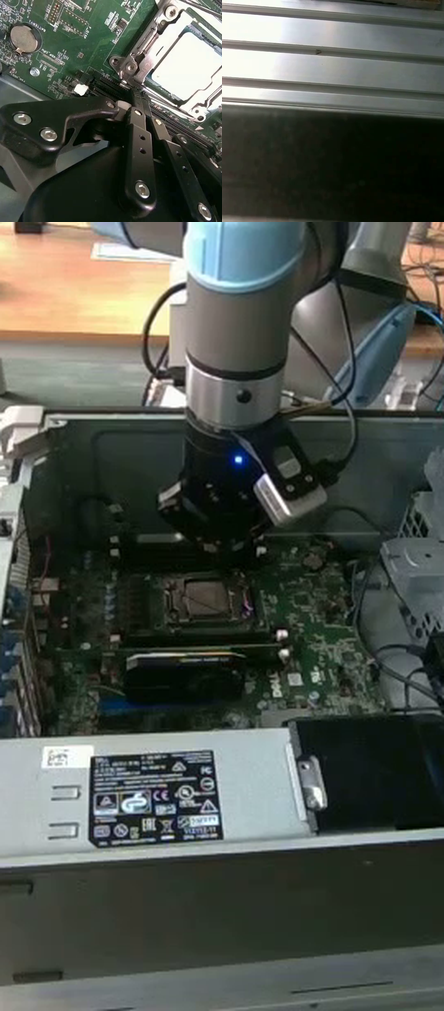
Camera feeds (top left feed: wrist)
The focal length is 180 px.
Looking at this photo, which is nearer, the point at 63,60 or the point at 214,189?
the point at 214,189

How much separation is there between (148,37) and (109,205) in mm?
110

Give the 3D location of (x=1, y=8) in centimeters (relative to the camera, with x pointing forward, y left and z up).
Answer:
(13.6, 7.9, 7.4)

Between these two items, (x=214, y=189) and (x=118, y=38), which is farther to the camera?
(x=118, y=38)

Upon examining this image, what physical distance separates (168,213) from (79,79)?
122 millimetres

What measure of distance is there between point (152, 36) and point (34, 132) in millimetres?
100

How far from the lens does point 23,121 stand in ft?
0.24

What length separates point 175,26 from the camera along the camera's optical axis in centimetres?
12.0

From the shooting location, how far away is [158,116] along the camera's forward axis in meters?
0.17

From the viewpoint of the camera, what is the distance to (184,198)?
66 mm

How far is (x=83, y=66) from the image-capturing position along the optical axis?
152mm

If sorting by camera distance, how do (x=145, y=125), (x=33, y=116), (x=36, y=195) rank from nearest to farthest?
(x=36, y=195) → (x=33, y=116) → (x=145, y=125)

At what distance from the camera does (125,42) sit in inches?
5.42

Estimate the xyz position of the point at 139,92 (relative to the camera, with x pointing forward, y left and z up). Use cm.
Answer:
(15.0, -2.4, 1.5)

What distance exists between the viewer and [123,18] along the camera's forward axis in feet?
0.42

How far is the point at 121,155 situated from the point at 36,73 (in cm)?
11.4

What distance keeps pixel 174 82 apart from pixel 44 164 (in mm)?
111

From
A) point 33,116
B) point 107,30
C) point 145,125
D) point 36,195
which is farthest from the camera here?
point 107,30

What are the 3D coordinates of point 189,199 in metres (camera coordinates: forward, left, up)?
(0.065, -0.029, -0.033)

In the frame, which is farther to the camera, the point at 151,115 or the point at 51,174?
the point at 151,115

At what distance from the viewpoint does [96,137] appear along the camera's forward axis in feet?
0.36

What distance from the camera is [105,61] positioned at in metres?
0.15
